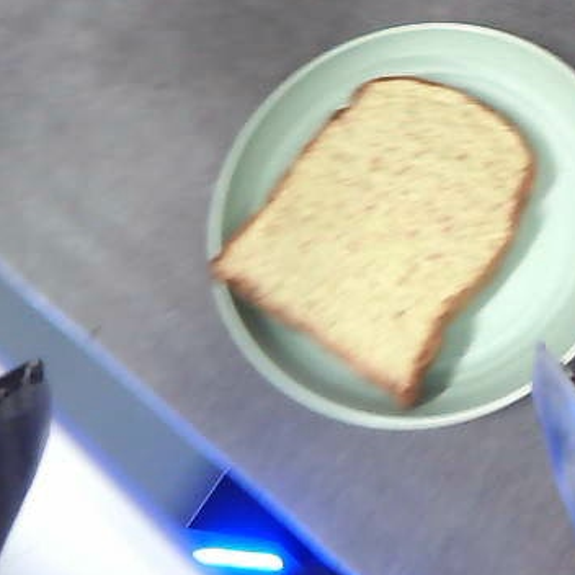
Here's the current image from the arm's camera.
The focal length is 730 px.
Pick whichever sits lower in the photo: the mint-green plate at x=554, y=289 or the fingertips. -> the fingertips
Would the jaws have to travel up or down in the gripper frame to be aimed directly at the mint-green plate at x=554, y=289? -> down
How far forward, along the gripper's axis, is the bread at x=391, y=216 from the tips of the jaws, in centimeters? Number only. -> 20.6
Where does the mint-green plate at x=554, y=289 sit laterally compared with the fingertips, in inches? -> 4.5 right
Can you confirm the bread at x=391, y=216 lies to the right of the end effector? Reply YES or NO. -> YES
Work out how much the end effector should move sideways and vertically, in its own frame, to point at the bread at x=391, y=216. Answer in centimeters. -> 4.4 right and 4.2 down
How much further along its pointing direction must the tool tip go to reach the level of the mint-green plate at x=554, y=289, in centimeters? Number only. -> 17.9
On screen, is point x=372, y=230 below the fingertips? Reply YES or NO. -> NO
